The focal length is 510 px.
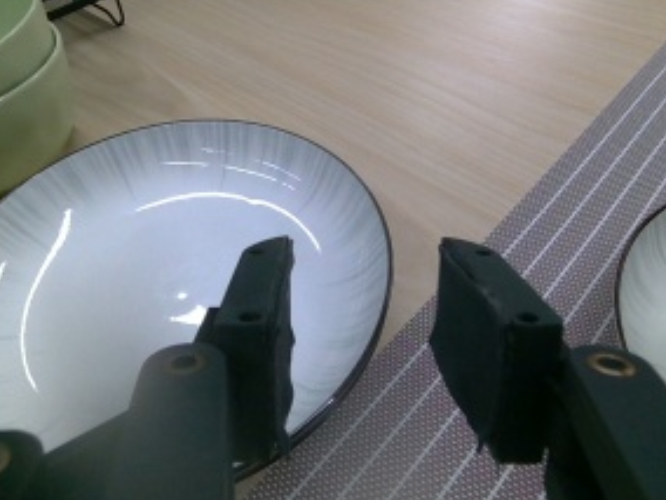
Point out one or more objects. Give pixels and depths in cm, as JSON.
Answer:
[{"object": "white plate", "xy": [141, 259], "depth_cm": 23.4}]

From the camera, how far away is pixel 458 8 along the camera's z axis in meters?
0.406

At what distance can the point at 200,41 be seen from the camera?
0.390 metres

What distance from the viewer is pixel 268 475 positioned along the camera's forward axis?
182 mm

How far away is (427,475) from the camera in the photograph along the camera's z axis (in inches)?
7.11

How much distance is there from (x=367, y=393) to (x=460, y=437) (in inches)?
1.50

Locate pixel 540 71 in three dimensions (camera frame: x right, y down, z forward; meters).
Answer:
(0.139, -0.120, 0.343)

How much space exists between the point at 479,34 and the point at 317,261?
0.255 meters

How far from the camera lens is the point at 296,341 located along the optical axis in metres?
0.200

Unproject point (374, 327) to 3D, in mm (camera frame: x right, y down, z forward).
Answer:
(14, 26, 174)

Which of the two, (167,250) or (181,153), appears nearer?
(167,250)

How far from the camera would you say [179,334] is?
20.7cm

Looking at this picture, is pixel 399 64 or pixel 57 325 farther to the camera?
pixel 399 64

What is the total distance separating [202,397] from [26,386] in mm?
167

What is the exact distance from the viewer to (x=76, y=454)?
0.059 meters

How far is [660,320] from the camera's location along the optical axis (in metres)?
0.204

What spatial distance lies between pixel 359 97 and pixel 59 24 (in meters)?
0.280

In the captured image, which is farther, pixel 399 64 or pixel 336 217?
pixel 399 64
